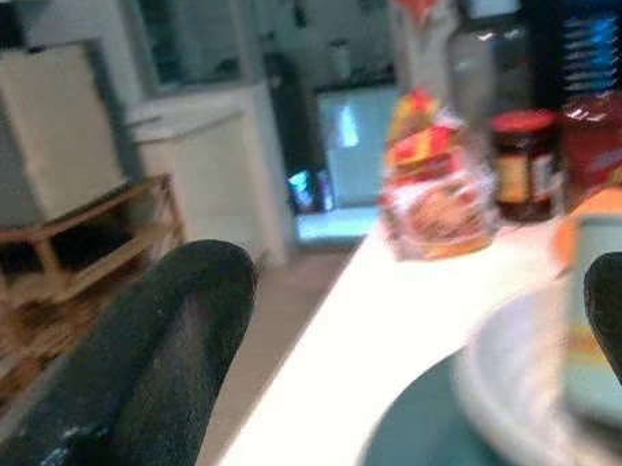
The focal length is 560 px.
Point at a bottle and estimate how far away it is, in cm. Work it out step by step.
Location: (488, 48)
Edges: (449, 64), (529, 61)
Span in the image = sqrt((529 - 449)**2 + (64 - 61)**2) = 80 px
Real span ~ 8.5 cm
Depth = focal length * real span / span in the image = 560 * 8.5 / 80 = 59.5 cm
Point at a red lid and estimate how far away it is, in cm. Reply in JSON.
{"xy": [513, 120], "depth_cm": 54.7}
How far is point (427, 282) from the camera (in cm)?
47.5
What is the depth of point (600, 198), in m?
0.437
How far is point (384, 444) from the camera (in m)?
0.252
